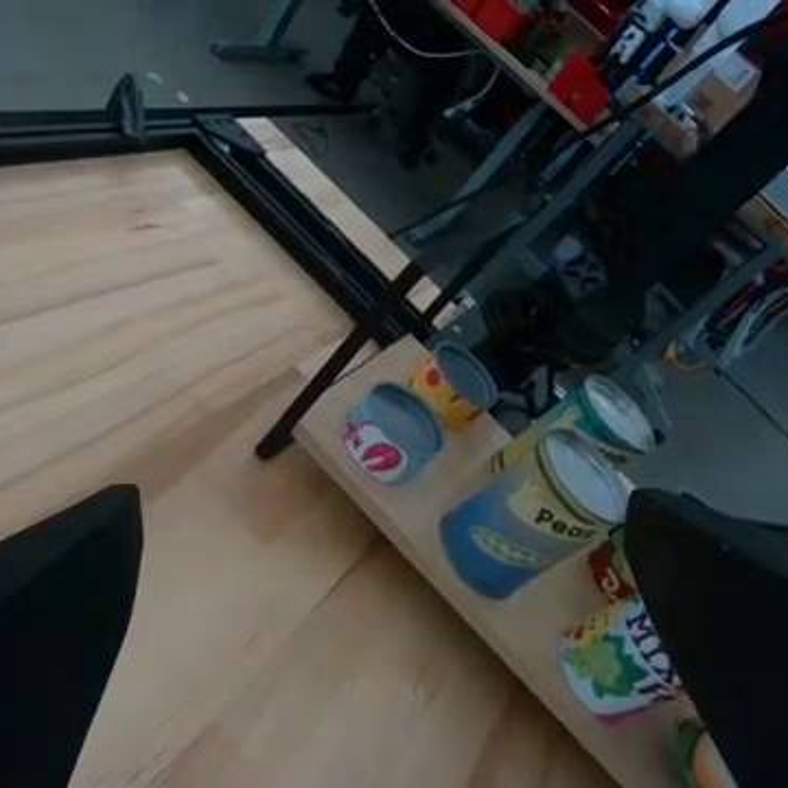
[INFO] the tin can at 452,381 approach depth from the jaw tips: 419 millimetres
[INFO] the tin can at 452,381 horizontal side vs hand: right
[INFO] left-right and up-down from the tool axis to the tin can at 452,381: 79 millimetres right, 116 millimetres down
